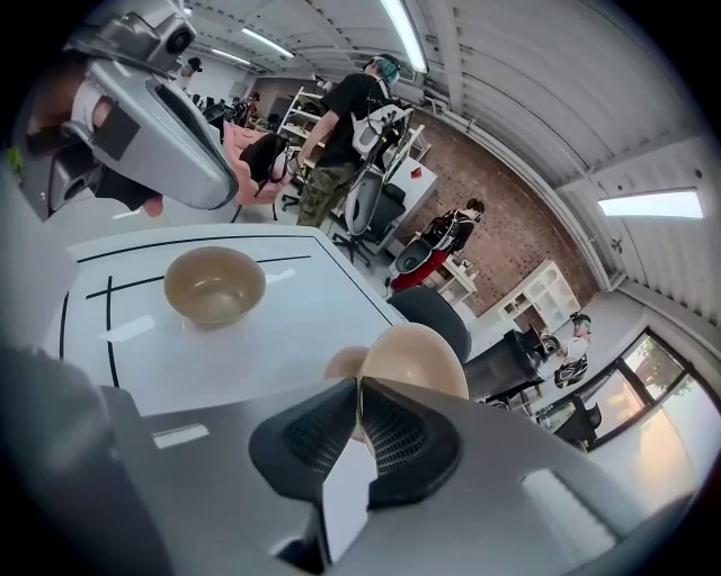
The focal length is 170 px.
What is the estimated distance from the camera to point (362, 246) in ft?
9.040

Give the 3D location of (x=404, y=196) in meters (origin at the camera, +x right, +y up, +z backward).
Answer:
(0.640, 1.379, -2.205)

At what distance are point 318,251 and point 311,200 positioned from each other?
2.622 feet

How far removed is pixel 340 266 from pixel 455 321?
57.5cm

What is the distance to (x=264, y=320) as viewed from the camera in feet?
0.733

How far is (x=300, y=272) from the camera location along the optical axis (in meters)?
0.330

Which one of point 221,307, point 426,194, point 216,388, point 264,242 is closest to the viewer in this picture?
point 216,388

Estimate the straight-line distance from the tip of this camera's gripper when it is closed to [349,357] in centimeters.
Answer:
10.1

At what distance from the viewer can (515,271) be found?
7.402 ft

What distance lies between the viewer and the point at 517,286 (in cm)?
224.8

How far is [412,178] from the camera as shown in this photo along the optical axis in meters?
2.076

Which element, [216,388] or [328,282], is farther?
[328,282]

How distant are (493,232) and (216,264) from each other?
10.808 ft

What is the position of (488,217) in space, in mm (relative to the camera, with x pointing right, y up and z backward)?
(2075, 1215, -2248)

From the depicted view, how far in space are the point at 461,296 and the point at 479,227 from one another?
119.2 centimetres

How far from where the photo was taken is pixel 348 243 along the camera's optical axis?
7.430ft

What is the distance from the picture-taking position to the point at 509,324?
2.149m

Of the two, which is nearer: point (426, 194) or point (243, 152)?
point (243, 152)

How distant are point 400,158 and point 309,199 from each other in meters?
1.894

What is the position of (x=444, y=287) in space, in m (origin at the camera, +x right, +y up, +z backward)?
(1.300, 0.078, -2.473)

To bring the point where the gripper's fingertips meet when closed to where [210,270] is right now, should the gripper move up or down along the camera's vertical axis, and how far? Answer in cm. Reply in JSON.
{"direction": "up", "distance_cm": 8.4}

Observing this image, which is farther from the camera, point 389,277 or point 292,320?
point 389,277

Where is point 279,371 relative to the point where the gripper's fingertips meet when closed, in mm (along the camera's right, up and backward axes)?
(-93, -46, -84)

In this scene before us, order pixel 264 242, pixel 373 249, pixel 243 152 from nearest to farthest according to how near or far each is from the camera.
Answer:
pixel 264 242 → pixel 243 152 → pixel 373 249

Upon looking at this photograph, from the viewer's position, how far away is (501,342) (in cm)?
23.1

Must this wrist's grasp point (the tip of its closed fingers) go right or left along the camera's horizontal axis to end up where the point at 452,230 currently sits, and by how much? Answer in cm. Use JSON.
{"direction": "right", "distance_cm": 95.8}

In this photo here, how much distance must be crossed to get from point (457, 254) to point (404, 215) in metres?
1.191
